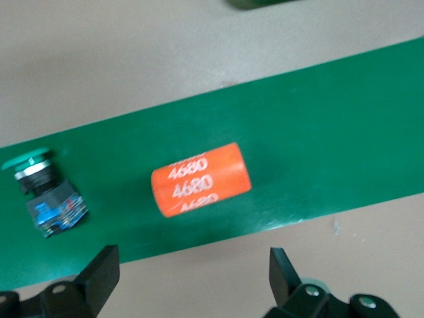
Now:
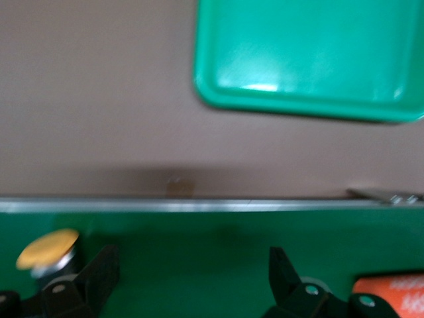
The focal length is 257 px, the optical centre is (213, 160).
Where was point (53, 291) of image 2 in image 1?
on the gripper
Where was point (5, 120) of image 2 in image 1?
[68, 69]
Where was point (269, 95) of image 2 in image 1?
out of view
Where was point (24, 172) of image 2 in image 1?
[94, 111]
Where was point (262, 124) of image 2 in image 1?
[291, 10]
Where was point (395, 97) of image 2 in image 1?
out of view
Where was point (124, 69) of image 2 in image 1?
out of view
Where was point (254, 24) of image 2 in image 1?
out of view
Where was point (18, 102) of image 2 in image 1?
[74, 50]
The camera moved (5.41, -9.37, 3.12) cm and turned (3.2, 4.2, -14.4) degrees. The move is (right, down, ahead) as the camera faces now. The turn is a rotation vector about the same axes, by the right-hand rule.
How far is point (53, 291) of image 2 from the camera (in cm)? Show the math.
Same point in image 1: it moves with the camera, so can't triangulate
Depth by eye ≈ 10.2 cm
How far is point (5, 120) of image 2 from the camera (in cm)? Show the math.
Same point in image 1: (68, 69)
Lens distortion: small
Without the rotation = (68, 69) rotated by (-3.2, -4.2, 14.4) degrees = (72, 45)
Parallax in y = 45 - 120 = -75 px
Pixels from centre = 45 - 160 = -115 px
Depth = (focal length · move down - pixels from centre · move ahead) / parallax = (257 · (-9.37) - (-115) · 3.12) / (-75) = (-2408.09 - (-358.8)) / (-75) = -2049.29 / (-75) = 27.3 cm
